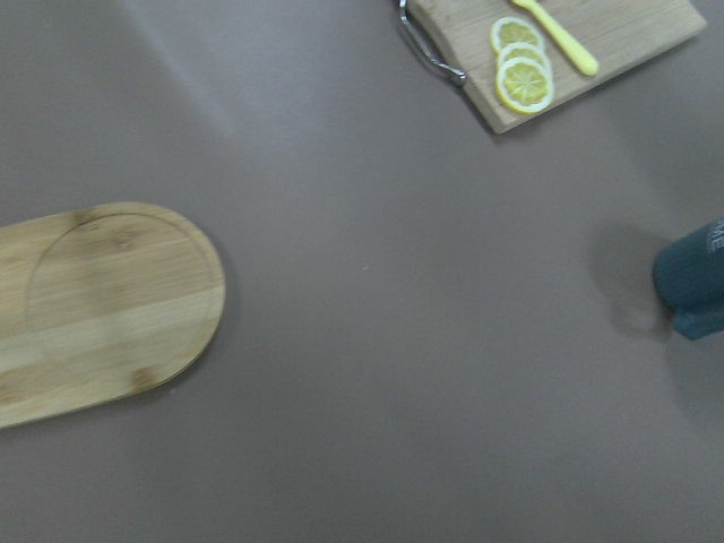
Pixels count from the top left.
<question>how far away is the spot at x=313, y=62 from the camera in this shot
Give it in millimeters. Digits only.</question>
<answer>475</answer>
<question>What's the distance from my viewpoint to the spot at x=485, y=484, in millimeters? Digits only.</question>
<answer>386</answer>
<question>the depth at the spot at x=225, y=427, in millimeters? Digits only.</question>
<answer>359</answer>
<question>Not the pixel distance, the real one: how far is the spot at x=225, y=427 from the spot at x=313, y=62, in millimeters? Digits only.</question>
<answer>321</answer>
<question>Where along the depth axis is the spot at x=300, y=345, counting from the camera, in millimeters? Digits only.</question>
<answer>389</answer>
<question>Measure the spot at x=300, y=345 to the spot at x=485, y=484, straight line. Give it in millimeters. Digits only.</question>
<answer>170</answer>
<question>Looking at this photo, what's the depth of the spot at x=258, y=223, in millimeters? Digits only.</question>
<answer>413</answer>
